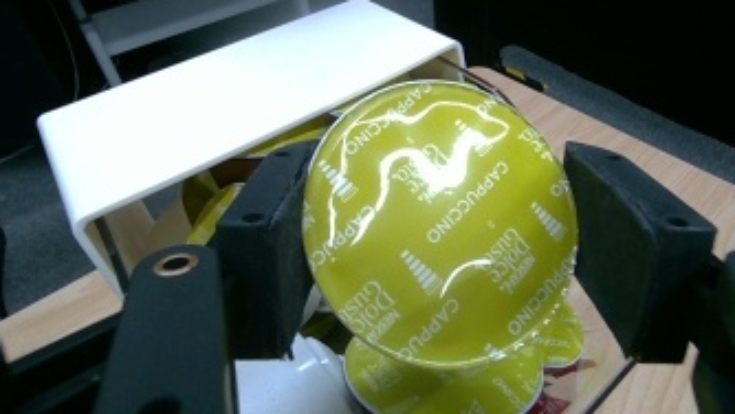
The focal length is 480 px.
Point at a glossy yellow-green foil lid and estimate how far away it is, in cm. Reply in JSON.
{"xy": [441, 234], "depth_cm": 7.5}
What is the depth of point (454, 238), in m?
0.075
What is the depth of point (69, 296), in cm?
40.4
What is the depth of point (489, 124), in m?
0.081
